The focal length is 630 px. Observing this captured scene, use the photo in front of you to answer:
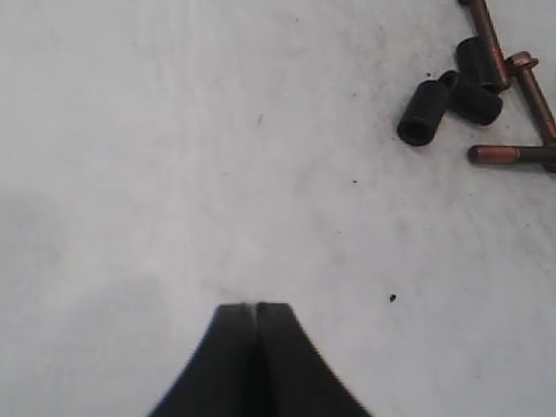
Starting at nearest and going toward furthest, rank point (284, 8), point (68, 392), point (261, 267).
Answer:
1. point (68, 392)
2. point (261, 267)
3. point (284, 8)

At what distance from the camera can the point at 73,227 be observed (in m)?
0.20

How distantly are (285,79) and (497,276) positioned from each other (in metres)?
0.13

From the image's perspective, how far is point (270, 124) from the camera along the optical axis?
26.4 cm

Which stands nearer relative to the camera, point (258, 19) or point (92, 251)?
point (92, 251)

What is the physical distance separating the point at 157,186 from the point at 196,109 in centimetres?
4.1

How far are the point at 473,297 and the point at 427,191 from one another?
0.05 metres

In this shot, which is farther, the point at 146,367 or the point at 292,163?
the point at 292,163

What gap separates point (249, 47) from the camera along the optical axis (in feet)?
0.91

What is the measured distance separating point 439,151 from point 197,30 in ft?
0.45

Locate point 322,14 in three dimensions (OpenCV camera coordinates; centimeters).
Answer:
(2.3, -9.8, 31.6)

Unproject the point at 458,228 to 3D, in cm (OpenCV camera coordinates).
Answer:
(8.4, 0.9, 30.2)

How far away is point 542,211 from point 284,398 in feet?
0.97

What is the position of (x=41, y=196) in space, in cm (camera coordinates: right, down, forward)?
(-7.5, -0.4, 19.8)

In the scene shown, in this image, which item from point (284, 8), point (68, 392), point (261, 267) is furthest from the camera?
point (284, 8)

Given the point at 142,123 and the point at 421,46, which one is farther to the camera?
the point at 421,46

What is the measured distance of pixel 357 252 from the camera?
0.26 meters

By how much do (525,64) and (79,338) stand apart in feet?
0.99

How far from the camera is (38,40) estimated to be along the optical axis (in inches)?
8.66

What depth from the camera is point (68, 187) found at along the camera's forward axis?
0.20 meters

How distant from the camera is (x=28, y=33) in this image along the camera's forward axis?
8.61 inches

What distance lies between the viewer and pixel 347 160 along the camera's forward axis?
0.28 meters

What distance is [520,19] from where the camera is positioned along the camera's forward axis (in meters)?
0.43
